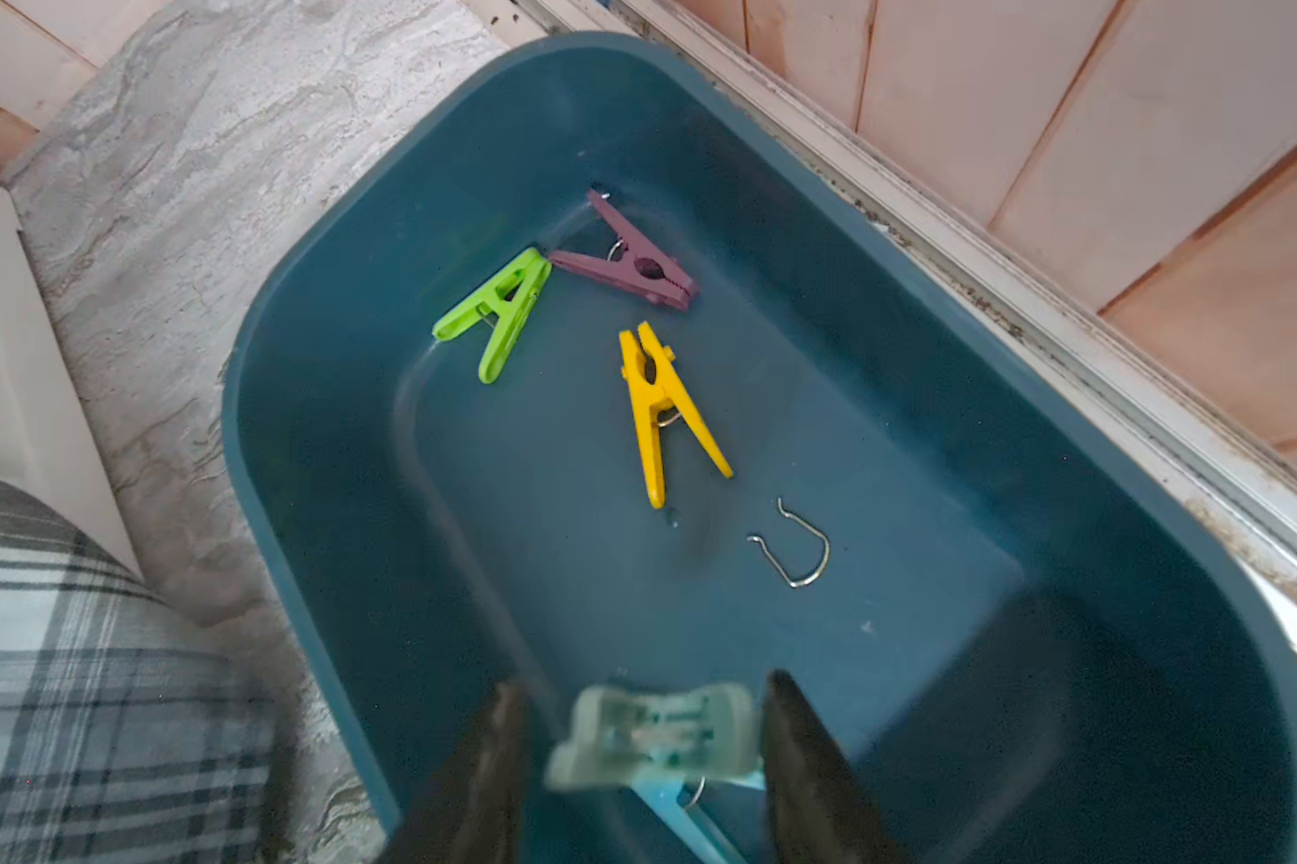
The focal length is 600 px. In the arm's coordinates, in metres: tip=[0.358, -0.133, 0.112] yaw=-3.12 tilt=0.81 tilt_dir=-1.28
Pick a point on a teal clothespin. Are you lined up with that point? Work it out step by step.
Teal clothespin: at (703, 843)
Spot straight below the gripper: (735, 644)
Error right in the image ≈ -0.010 m
Error up in the image ≈ -0.050 m
Image right, in the arm's axes = (cos(yaw), sin(yaw)) = (cos(-3.12), sin(-3.12)) = (-1.000, -0.022)
Image up, in the arm's axes = (-sin(yaw), cos(yaw)) = (0.022, -1.000)
Move = error right × image right + error up × image up = -0.010 × (-1.000, -0.022) + (-0.050) × (0.022, -1.000) = (0.009, 0.050) m
Target = tip + move = (0.358, -0.133) + (0.009, 0.050) = (0.367, -0.083) m
Distance to move = √(0.009² + 0.050²) = 0.051 m
Lined up (within 0.02 m)? 0.051 ≥ 0.02, so no
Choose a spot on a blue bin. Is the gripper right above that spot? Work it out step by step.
Blue bin: at (891, 359)
Spot straight below the gripper: (735, 644)
Error right in the image ≈ 0.051 m
Error up in the image ≈ 0.072 m
Image right, in the arm's axes = (cos(yaw), sin(yaw)) = (cos(-3.12), sin(-3.12)) = (-1.000, -0.022)
Image up, in the arm's axes = (-sin(yaw), cos(yaw)) = (0.022, -1.000)
Move = error right × image right + error up × image up = 0.051 × (-1.000, -0.022) + 0.072 × (0.022, -1.000) = (-0.049, -0.073) m
Target = tip + move = (0.358, -0.133) + (-0.049, -0.073) = (0.309, -0.206) m
Distance to move = √((-0.049)² + (-0.073)²) = 0.088 m
Lined up (within 0.02 m)? 0.088 ≥ 0.02, so no
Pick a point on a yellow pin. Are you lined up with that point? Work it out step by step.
Yellow pin: at (653, 403)
Spot straight below the gripper: (735, 644)
Error right in the image ≈ -0.022 m
Error up in the image ≈ 0.069 m
Image right, in the arm's axes = (cos(yaw), sin(yaw)) = (cos(-3.12), sin(-3.12)) = (-1.000, -0.022)
Image up, in the arm's axes = (-sin(yaw), cos(yaw)) = (0.022, -1.000)
Move = error right × image right + error up × image up = -0.022 × (-1.000, -0.022) + 0.069 × (0.022, -1.000) = (0.024, -0.069) m
Target = tip + move = (0.358, -0.133) + (0.024, -0.069) = (0.382, -0.202) m
Distance to move = √(0.024² + (-0.069)²) = 0.073 m
Lined up (within 0.02 m)? 0.073 ≥ 0.02, so no
